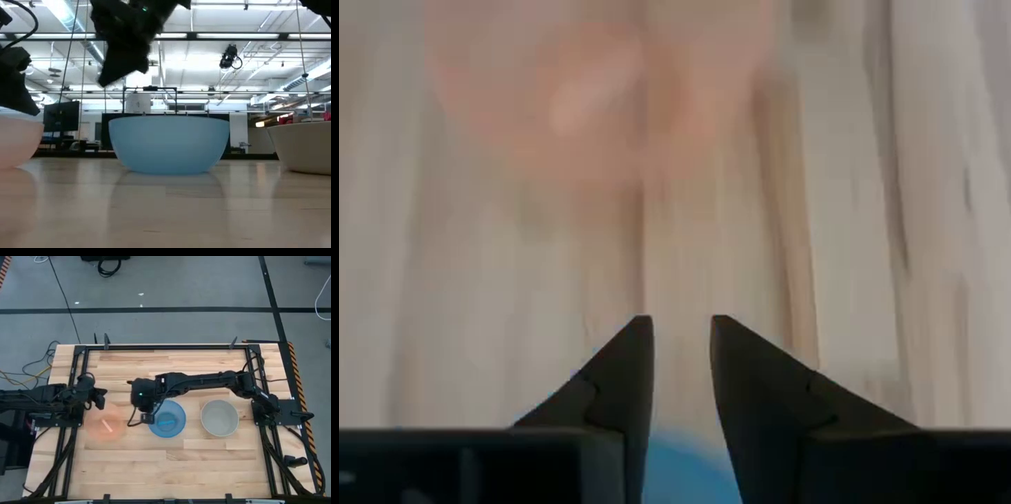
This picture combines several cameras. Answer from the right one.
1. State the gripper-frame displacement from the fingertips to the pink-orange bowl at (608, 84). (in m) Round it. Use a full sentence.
I can touch the pink-orange bowl at (608, 84) with my fingertips by moving 0.04 m left, 0.06 m up and 0.22 m forward.
